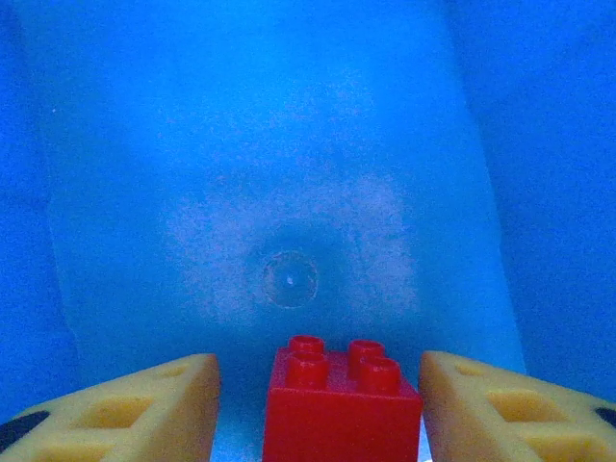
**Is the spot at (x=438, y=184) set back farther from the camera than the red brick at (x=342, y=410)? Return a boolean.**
true

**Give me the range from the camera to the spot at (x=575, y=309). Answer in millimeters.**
Approximately 86 mm.

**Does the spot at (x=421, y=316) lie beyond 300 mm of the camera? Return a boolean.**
false

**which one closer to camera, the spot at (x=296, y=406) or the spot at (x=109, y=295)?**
The spot at (x=296, y=406) is closer.

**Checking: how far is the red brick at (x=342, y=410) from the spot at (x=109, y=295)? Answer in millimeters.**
Somewhere around 73 mm.

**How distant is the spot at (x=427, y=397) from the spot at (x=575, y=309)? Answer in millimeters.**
Roughly 39 mm in a straight line.

